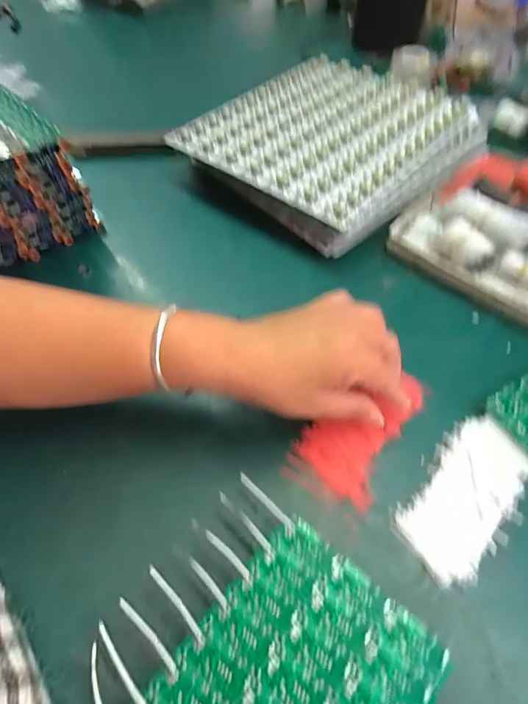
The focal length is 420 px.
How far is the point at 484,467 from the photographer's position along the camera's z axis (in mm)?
290

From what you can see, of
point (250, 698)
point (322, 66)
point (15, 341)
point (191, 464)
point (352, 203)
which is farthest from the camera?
point (322, 66)

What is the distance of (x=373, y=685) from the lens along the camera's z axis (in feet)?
0.717

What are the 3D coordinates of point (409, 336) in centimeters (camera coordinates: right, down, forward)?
(12.5, -1.4, 36.2)

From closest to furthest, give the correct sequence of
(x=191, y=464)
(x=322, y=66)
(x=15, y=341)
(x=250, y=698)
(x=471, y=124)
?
(x=250, y=698) < (x=15, y=341) < (x=191, y=464) < (x=471, y=124) < (x=322, y=66)

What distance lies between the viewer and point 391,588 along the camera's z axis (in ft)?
0.851

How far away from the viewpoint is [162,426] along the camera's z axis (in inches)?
12.97

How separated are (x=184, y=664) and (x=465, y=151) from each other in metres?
0.550

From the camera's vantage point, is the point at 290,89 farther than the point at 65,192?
Yes

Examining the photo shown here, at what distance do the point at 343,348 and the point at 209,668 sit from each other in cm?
18.8

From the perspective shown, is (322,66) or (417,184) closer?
(417,184)

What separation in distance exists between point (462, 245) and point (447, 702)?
1.098 ft

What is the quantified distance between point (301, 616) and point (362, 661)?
0.123ft

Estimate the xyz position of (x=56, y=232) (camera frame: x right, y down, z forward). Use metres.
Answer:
(-0.207, -0.119, 0.420)

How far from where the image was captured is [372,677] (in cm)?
22.0

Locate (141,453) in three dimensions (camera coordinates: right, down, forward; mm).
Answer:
(-93, 77, 319)

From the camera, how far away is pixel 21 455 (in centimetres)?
31.8

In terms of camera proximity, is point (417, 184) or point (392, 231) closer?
point (392, 231)

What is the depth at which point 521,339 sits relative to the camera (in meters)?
0.355

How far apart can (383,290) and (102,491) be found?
293 mm

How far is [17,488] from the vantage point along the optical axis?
0.991ft

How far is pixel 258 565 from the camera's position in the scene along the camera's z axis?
0.824ft

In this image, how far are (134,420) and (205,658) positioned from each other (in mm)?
170
